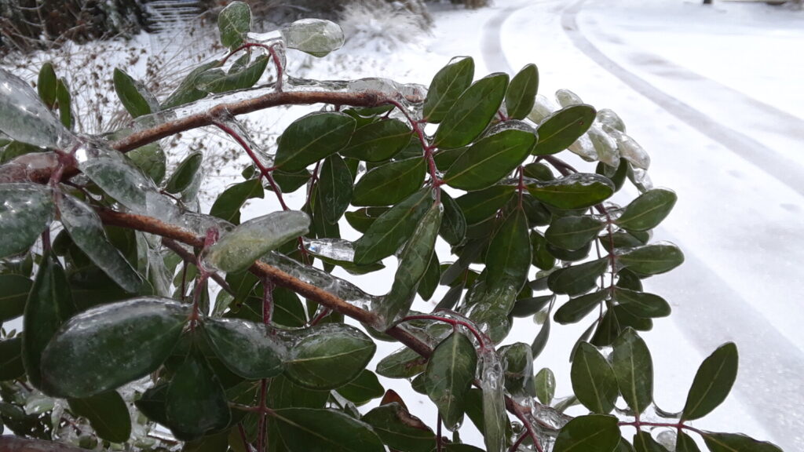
Prompt: Would you mind estimating how wide the green leaf at (x=111, y=345) is?
Response: 0.023 meters

Prompt: Estimate the physical length of the green leaf at (x=111, y=345) from the picture.
Response: 0.050 meters

